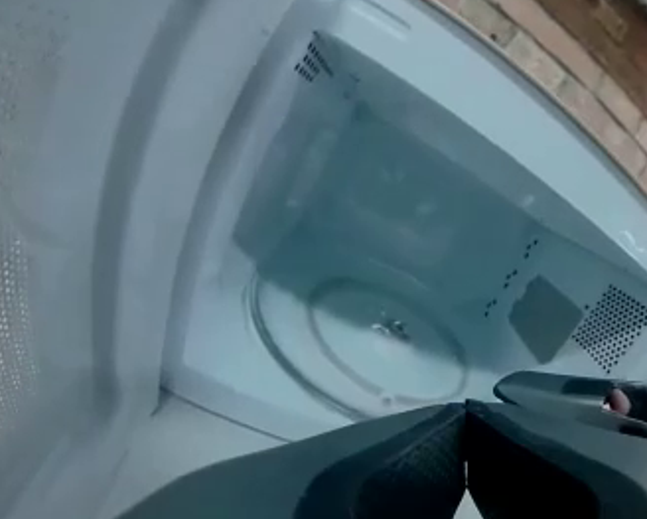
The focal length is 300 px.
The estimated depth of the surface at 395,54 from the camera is nine centimetres.
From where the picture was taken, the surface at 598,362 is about seventeen centimetres away.
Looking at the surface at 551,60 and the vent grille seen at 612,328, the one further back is the surface at 551,60.
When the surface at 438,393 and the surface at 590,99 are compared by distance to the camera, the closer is the surface at 438,393.
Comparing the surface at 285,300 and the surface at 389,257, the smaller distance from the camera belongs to the surface at 285,300.
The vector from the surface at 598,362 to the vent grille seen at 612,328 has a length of three centimetres.
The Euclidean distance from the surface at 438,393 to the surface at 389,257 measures eighteen centimetres.
